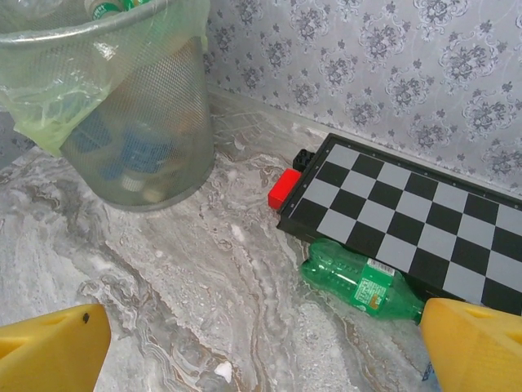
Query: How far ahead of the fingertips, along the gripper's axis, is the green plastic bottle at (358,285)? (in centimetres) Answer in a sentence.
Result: Looking down the gripper's axis, the fingertips are behind the green plastic bottle at (358,285) by 20.7 centimetres.
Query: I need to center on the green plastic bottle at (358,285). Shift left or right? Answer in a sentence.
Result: Relative to the end effector, the green plastic bottle at (358,285) falls on the right.
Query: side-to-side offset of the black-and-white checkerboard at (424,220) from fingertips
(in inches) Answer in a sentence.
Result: Lining my fingers up with the black-and-white checkerboard at (424,220) takes a sideways move of 8.4 inches to the right.
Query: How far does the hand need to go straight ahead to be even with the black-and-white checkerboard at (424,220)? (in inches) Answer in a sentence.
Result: For the fingertips to be even with the black-and-white checkerboard at (424,220), the arm must advance 11.5 inches.
